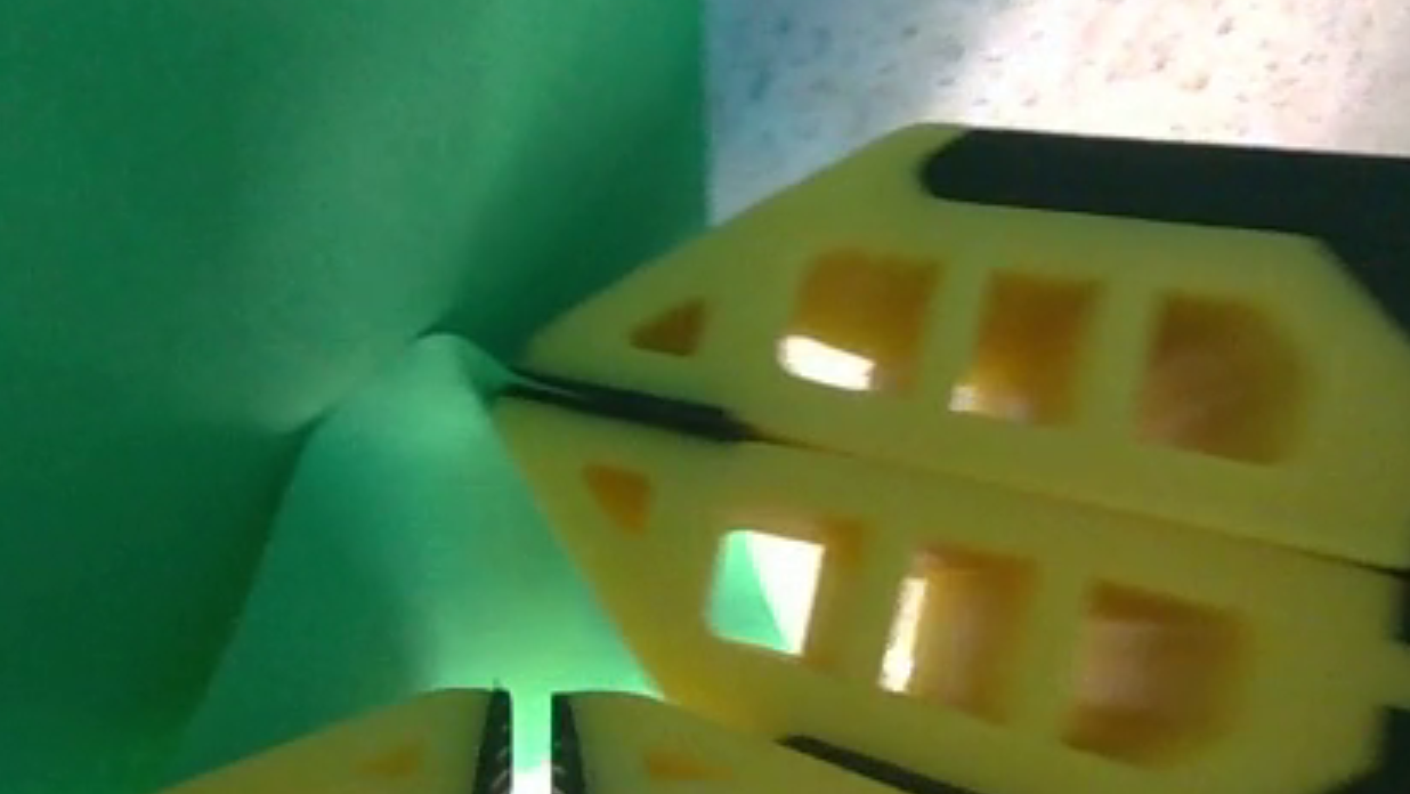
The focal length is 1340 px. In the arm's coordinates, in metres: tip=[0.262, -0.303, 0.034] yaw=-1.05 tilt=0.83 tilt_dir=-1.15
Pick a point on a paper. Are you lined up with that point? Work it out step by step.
Paper: at (32, 59)
Spot straight below the gripper: (360, 621)
Error right in the image ≈ -0.014 m
Error up in the image ≈ 0.050 m
Image right, in the arm's axes = (cos(yaw), sin(yaw)) = (cos(-1.05), sin(-1.05)) = (0.498, -0.867)
Image up, in the arm's axes = (-sin(yaw), cos(yaw)) = (0.867, 0.498)
Move = error right × image right + error up × image up = -0.014 × (0.498, -0.867) + 0.050 × (0.867, 0.498) = (0.036, 0.037) m
New position = tip + move = (0.262, -0.303) + (0.036, 0.037) = (0.298, -0.266) m
Distance to move = √(0.036² + 0.037²) = 0.052 m
Lined up (within 0.02 m)? 0.052 ≥ 0.02, so no
